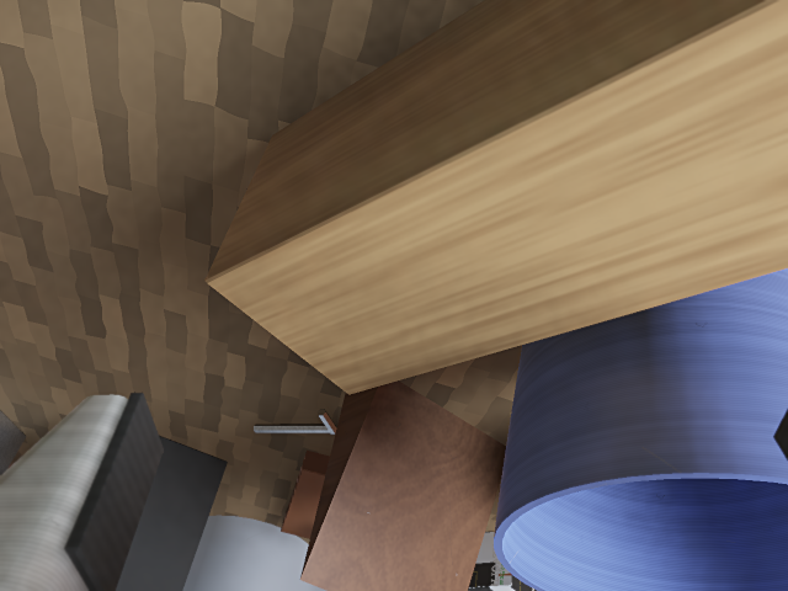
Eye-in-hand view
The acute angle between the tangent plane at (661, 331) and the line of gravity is 5°.
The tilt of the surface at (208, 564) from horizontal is 90°.
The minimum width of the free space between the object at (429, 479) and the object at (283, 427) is 18 mm.
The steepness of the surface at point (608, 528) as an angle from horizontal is 85°.
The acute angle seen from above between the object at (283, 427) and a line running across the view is 16°.
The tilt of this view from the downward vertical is 50°.
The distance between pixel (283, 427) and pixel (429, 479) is 77 mm.
